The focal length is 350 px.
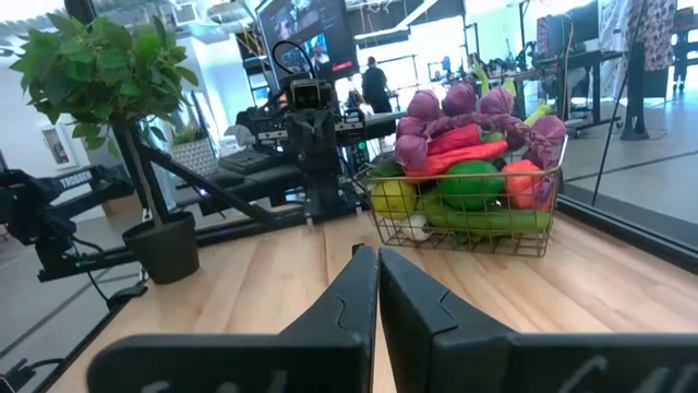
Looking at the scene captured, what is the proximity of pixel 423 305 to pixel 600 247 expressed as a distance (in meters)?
0.501

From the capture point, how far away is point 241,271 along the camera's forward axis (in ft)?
1.975

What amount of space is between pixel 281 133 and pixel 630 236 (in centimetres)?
51.4

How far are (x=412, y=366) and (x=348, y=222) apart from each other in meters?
0.656

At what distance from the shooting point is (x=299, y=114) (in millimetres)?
572

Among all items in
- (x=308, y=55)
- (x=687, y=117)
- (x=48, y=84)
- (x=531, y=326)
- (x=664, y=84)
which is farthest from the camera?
(x=687, y=117)

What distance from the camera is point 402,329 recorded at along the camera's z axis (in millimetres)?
76

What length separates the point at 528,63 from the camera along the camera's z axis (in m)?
4.031

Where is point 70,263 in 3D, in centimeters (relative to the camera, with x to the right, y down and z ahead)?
(-59.9, 13.9, 75.8)

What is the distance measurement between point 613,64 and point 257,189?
4.371 meters

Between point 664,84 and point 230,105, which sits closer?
point 664,84

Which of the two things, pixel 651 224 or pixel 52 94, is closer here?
pixel 52 94

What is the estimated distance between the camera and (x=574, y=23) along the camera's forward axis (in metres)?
3.675

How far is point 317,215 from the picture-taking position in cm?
74.9

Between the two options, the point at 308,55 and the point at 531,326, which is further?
the point at 308,55

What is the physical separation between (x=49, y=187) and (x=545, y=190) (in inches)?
34.38

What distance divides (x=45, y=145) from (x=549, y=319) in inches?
191.17

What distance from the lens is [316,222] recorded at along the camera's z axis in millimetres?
763

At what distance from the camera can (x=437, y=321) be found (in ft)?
0.202

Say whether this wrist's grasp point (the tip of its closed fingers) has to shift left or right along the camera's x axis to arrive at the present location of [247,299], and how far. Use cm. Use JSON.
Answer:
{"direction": "left", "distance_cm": 15.5}

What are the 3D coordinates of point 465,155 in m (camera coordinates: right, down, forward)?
(0.168, -0.062, 0.499)

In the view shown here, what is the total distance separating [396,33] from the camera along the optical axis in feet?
15.195

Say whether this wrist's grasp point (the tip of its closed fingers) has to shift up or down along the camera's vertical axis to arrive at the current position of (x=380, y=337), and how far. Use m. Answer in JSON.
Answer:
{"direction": "down", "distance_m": 0.128}

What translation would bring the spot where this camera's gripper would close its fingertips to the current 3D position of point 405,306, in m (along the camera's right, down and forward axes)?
(0.002, 0.004, -0.036)

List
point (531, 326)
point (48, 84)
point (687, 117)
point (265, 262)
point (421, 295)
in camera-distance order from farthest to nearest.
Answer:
point (687, 117) → point (265, 262) → point (48, 84) → point (531, 326) → point (421, 295)

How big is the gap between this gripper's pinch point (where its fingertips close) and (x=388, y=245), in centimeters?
48.4

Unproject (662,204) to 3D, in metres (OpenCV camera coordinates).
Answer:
(2.072, 0.034, 2.294)
